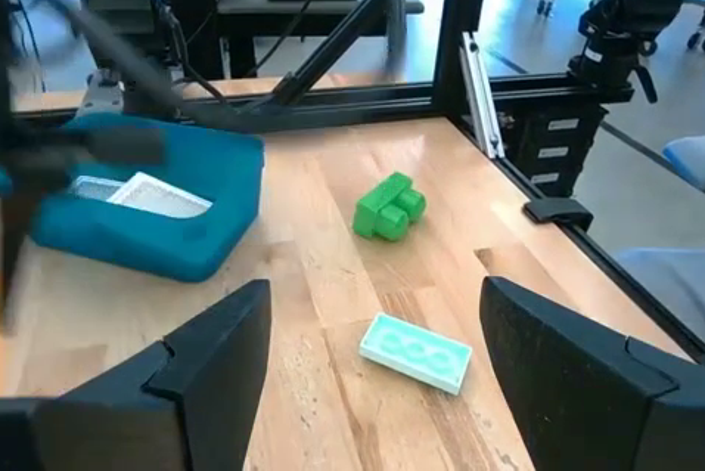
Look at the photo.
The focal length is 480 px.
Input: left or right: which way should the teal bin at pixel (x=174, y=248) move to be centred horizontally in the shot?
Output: right
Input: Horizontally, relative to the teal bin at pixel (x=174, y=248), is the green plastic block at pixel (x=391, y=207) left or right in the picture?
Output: right
